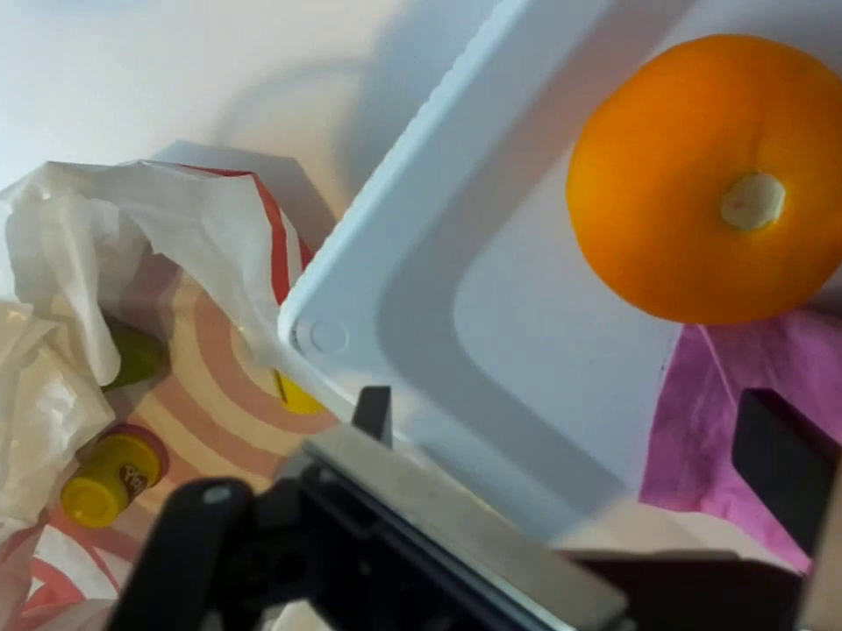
Prompt: Would the yellow tub make it through a 20 mm-wide passage? Answer yes or no.
Response: no

